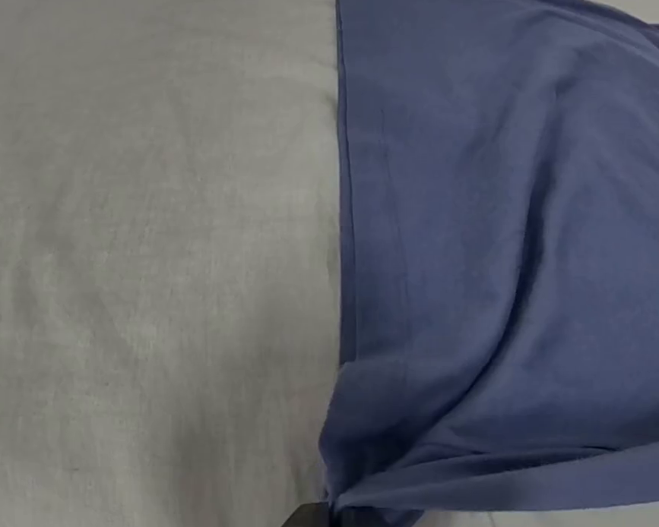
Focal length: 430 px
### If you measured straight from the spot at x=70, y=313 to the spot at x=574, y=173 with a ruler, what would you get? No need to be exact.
~28 cm

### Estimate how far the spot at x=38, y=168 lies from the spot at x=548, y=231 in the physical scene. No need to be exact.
~29 cm

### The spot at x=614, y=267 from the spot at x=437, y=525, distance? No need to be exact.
~16 cm

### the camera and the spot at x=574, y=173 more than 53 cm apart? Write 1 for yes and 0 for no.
0

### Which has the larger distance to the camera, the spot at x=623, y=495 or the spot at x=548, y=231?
the spot at x=548, y=231

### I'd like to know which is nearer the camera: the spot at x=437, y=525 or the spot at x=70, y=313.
the spot at x=437, y=525

